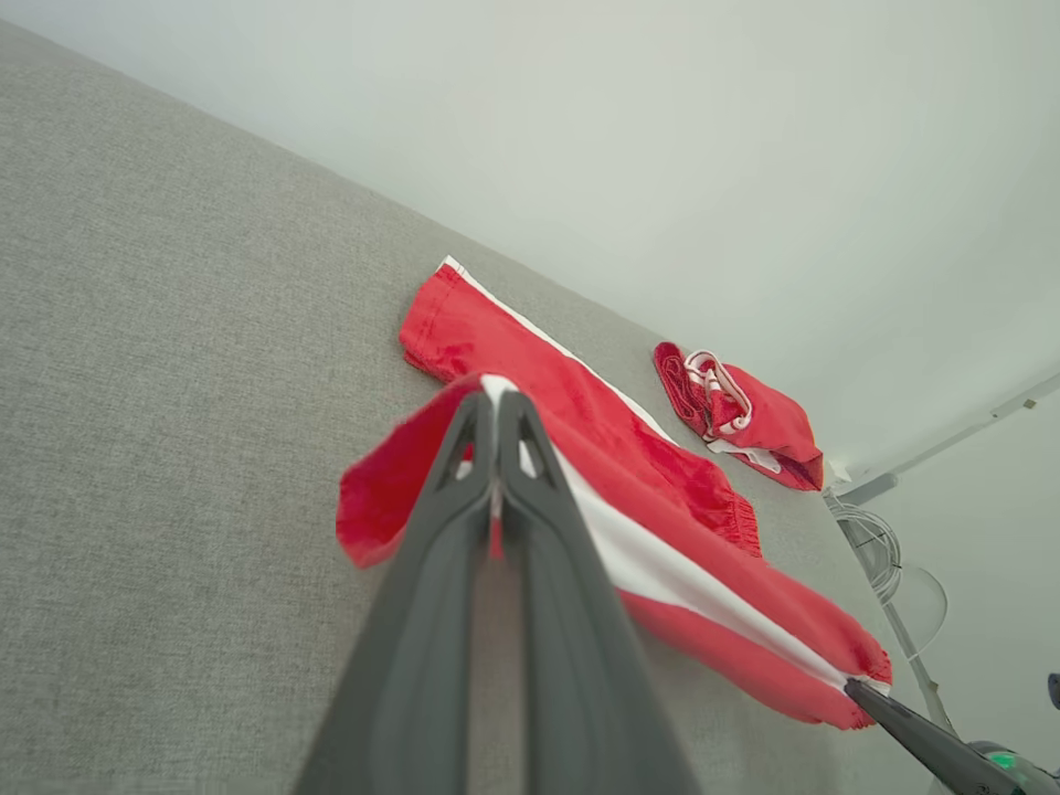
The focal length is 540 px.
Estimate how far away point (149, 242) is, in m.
0.276
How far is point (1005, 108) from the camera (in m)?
0.637
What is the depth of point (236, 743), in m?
0.186
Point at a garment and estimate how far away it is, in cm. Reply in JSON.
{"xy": [749, 421], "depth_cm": 47.9}
